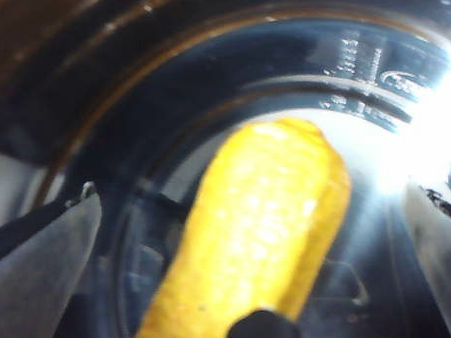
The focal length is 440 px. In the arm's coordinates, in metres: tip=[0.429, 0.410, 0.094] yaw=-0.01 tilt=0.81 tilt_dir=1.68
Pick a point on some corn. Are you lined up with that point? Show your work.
Corn: pixel (256, 239)
Spot straight below the gripper: (255, 195)
Gap right in the picture ≈ 0.002 m
Gap up in the picture ≈ -0.015 m
Picture right, in the arm's axes = (cos(yaw), sin(yaw)) = (cos(-0.01), sin(-0.01)) = (1.000, -0.010)
Picture up, in the arm's axes = (-sin(yaw), cos(yaw)) = (0.010, 1.000)
Move = gap right × picture right + gap up × picture up = 0.002 × (1.000, -0.010) + (-0.015) × (0.010, 1.000) = (0.002, -0.015) m
Target = tip + move = (0.429, 0.410) + (0.002, -0.015) = (0.431, 0.395) m
Length of the move = √(0.002² + (-0.015)²) = 0.015 m
Lined up (within 0.02 m)? 0.015 < 0.02, so yes
